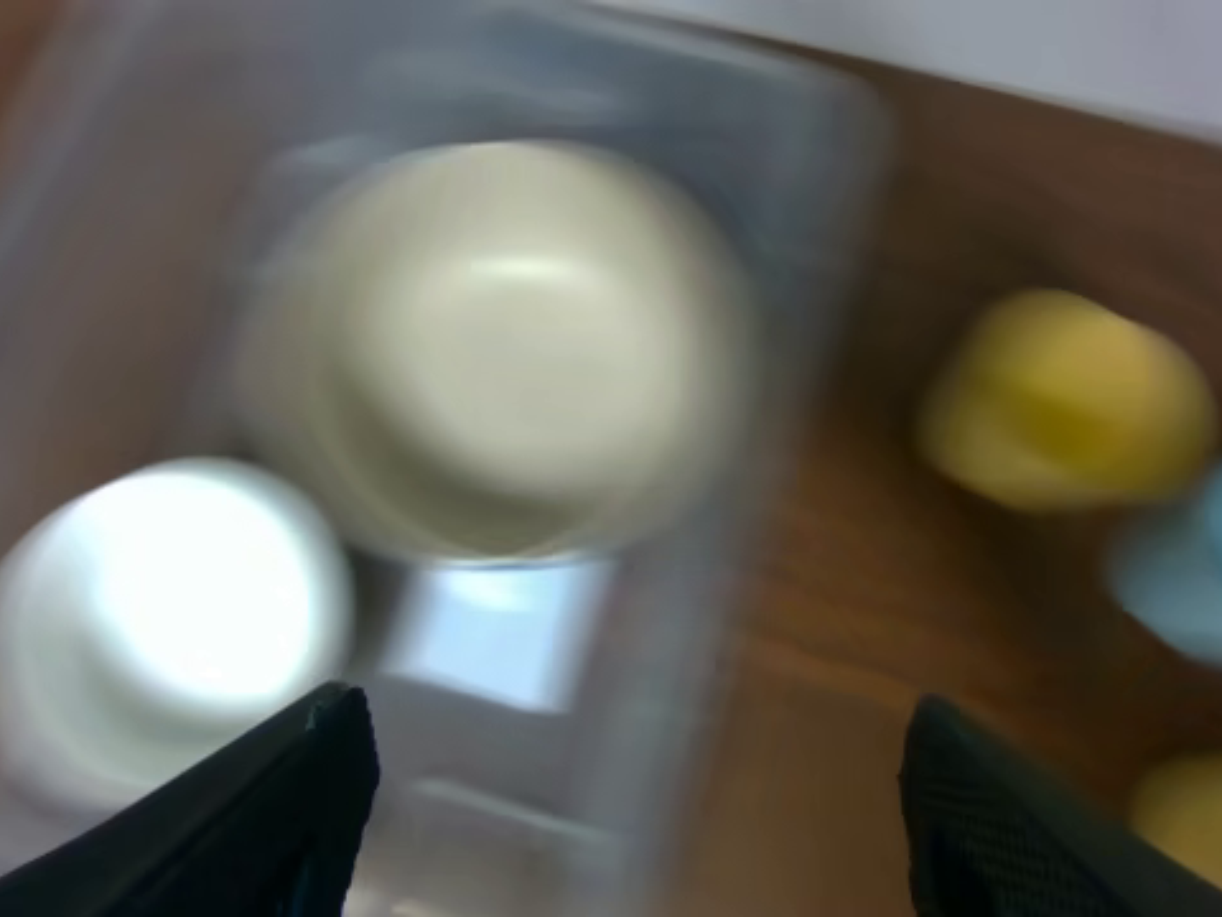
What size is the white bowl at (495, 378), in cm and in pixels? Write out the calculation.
Physical size ≈ 25.2 cm
Edges: (245, 351), (752, 351)
Size in the image = 752 - 245 = 507 px
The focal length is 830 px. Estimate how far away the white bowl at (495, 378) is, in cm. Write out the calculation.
Distance from the camera = focal length · physical size / size in the image = 830 · 25.2 / 507 = 41.3 cm
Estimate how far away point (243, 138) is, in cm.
43.6
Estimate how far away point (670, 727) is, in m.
0.37
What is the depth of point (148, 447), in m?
0.39
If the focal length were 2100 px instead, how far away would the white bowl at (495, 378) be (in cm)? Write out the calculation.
Distance from the camera = focal length · physical size / size in the image = 2100 · 25.2 / 507 = 104.4 cm
